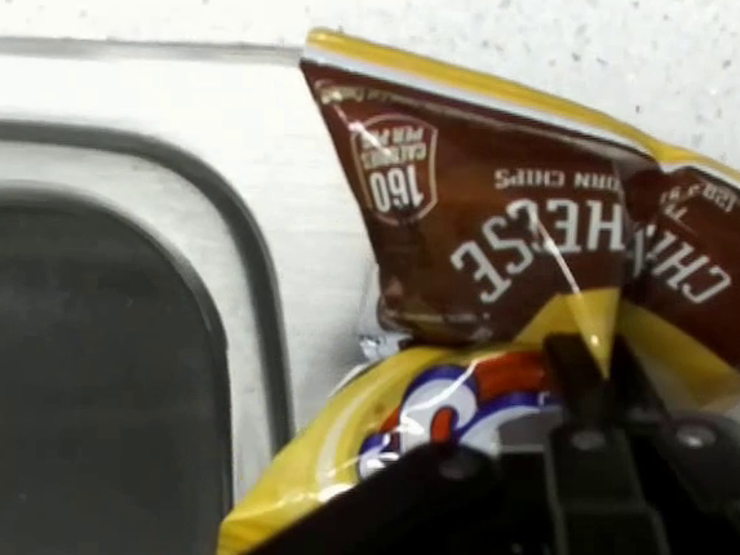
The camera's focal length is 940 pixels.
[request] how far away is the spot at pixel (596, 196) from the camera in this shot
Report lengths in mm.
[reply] I'd estimate 159 mm.
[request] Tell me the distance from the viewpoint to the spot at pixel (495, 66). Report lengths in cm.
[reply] Approximately 23.9 cm.
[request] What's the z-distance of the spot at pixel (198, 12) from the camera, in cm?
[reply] The spot at pixel (198, 12) sits about 24.4 cm away.
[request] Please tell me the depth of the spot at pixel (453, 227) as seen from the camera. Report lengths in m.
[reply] Looks like 0.168 m.
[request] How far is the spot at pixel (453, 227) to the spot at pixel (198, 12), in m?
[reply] Somewhere around 0.113 m.
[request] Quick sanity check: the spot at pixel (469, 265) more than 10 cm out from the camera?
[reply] Yes.
